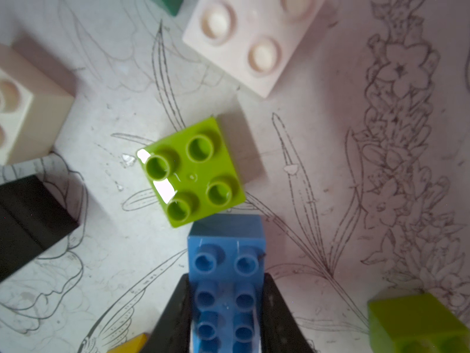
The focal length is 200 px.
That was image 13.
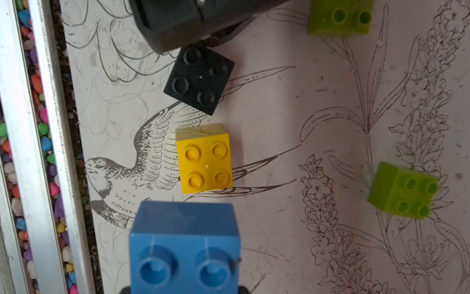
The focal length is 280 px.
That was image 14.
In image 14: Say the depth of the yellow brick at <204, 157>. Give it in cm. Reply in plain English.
I'd estimate 17.0 cm.
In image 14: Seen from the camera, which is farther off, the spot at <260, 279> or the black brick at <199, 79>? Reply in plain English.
My answer is the spot at <260, 279>.
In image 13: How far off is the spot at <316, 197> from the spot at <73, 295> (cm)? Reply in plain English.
14.5 cm or so.
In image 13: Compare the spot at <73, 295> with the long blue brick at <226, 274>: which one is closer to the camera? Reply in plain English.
The closer one is the long blue brick at <226, 274>.
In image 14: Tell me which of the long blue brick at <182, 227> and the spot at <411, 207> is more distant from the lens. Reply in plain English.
the spot at <411, 207>
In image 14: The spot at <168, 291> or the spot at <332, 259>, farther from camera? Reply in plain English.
The spot at <332, 259> is the more distant one.
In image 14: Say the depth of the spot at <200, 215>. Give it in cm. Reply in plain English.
8.7 cm from the camera.
